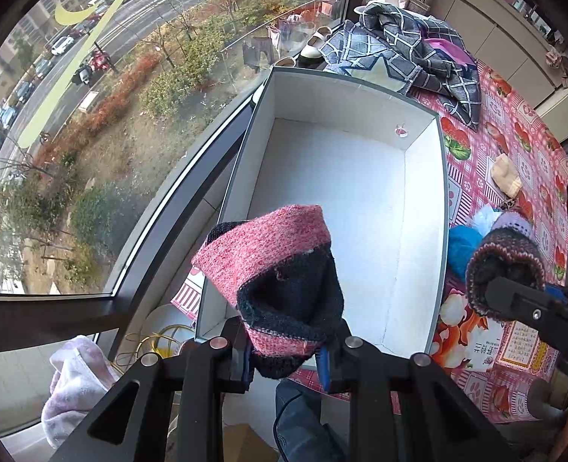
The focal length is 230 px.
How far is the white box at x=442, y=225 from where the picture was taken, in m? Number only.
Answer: 0.184
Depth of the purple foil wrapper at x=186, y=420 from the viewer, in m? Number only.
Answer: not visible
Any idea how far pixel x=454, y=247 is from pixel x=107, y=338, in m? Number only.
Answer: 0.980
